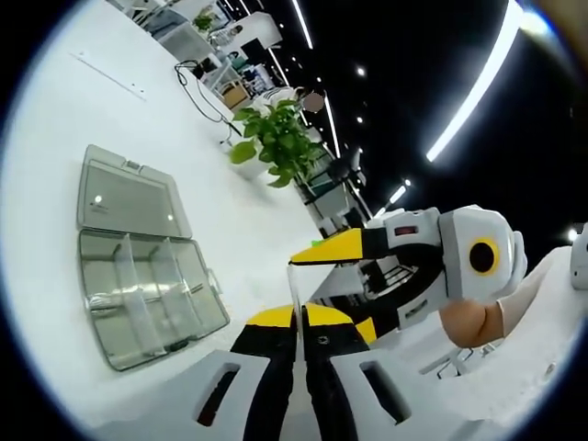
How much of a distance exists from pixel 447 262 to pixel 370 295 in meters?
3.273

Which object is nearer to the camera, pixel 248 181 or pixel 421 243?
pixel 421 243

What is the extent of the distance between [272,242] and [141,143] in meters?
0.472

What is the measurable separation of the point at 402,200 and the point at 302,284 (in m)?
4.626

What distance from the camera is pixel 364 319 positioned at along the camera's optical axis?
0.115 m

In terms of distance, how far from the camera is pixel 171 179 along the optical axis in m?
0.256

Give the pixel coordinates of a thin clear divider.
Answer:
(294, 286)

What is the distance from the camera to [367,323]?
0.372ft

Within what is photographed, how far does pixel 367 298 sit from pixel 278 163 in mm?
2828

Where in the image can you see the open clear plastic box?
(148, 298)

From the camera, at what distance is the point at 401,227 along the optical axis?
134 mm

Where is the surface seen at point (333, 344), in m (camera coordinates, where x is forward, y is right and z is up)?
(0.064, 0.014, -0.049)

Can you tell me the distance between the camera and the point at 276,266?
53.6cm

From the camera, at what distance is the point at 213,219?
37.6 cm

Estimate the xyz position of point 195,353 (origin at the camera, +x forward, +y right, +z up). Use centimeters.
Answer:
(16.7, -12.4, -16.1)

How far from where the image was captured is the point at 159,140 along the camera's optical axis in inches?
11.83

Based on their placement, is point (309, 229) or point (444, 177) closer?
point (309, 229)

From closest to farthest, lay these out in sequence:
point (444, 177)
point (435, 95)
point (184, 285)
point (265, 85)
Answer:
point (184, 285), point (435, 95), point (444, 177), point (265, 85)

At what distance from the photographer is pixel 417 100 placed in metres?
2.303
